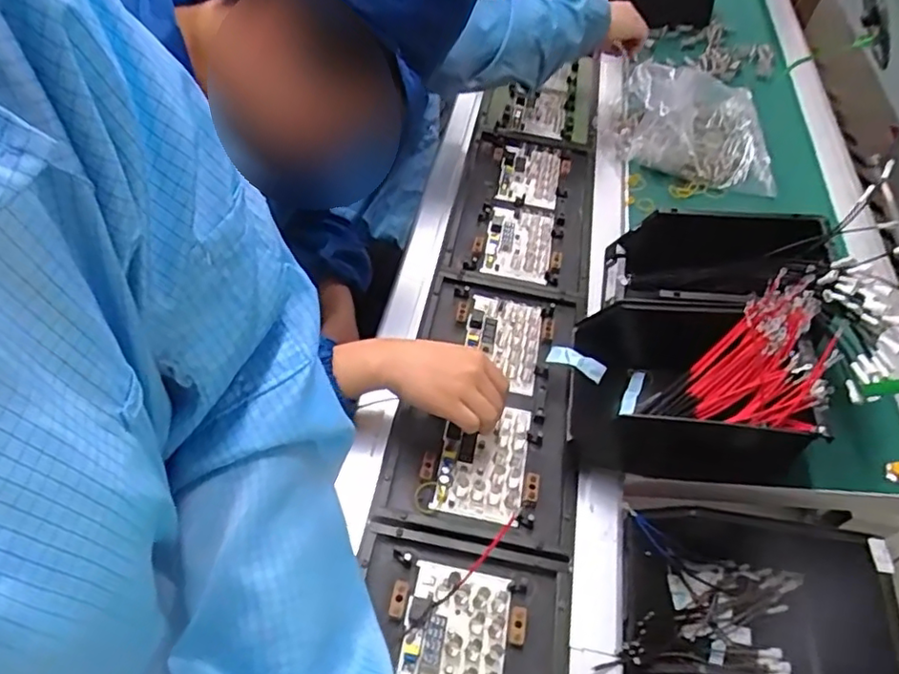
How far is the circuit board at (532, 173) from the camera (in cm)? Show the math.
Endpoints: (500, 171), (558, 181)
Actual size ~ 9.1 cm
Size in pixels = sqrt((558 - 500)**2 + (181 - 171)**2) = 59 px
Focal length ~ 610 px
Depth = focal length * actual size / size in pixels = 610 * 9.1 / 59 = 94.1 cm
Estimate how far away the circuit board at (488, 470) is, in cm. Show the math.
Endpoints: (507, 406), (484, 521)
Actual size ~ 12.3 cm
Size in pixels = sqrt((507 - 484)**2 + (521 - 406)**2) = 117 px
Depth = focal length * actual size / size in pixels = 610 * 12.3 / 117 = 64.1 cm
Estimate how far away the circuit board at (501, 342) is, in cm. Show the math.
Endpoints: (523, 303), (510, 392)
Actual size ~ 11.0 cm
Size in pixels = sqrt((523 - 510)**2 + (392 - 303)**2) = 90 px
Depth = focal length * actual size / size in pixels = 610 * 11.0 / 90 = 74.6 cm
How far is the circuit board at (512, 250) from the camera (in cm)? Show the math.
Endpoints: (526, 211), (514, 278)
Actual size ~ 9.6 cm
Size in pixels = sqrt((526 - 514)**2 + (278 - 211)**2) = 68 px
Depth = focal length * actual size / size in pixels = 610 * 9.6 / 68 = 86.1 cm
